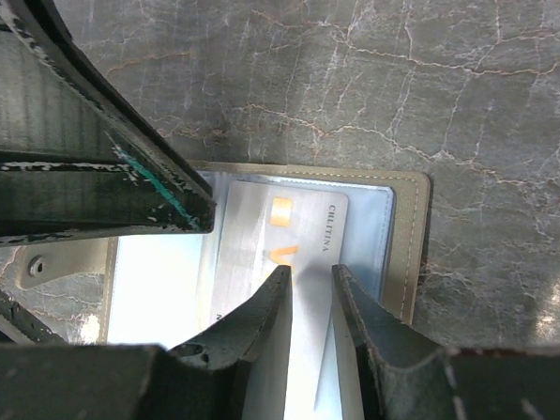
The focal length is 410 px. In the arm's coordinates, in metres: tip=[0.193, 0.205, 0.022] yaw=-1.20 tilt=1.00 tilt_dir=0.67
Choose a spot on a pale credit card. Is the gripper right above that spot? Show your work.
Pale credit card: at (283, 227)
Where the gripper would land: (320, 272)
Offset right in the picture ≈ -0.018 m
Offset up in the picture ≈ 0.018 m
Picture right, in the arm's axes = (cos(yaw), sin(yaw)) = (cos(-1.20), sin(-1.20)) = (0.362, -0.932)
Picture up, in the arm's axes = (-sin(yaw), cos(yaw)) = (0.932, 0.362)
Move = offset right · picture right + offset up · picture up = -0.018 · (0.362, -0.932) + 0.018 · (0.932, 0.362) = (0.010, 0.023) m
Target = tip + move = (0.193, 0.205) + (0.010, 0.023) = (0.203, 0.228) m
Distance to move = √(0.010² + 0.023²) = 0.025 m
Lined up (within 0.02 m)? 0.025 ≥ 0.02, so no
